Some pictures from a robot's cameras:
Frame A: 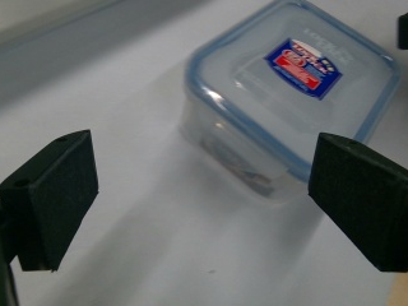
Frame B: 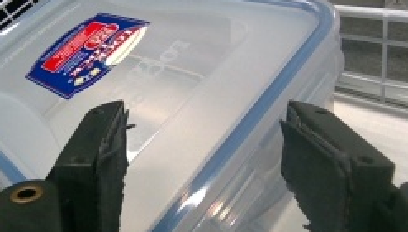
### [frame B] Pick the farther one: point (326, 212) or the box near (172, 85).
The box near (172, 85).

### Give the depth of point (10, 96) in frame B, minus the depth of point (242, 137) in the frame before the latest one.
3.2 cm.

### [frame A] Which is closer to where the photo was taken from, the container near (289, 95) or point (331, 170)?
Point (331, 170).

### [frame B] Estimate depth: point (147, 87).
12.0 cm.

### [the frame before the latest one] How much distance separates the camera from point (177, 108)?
18.6 cm.

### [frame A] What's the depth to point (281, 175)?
12.8 cm.

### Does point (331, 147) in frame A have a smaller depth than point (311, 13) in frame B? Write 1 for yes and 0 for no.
1

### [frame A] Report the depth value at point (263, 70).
14.4 cm.

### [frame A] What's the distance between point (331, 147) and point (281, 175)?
3.8 cm.

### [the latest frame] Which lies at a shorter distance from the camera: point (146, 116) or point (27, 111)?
Point (146, 116).

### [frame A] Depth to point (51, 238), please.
7.1 cm.

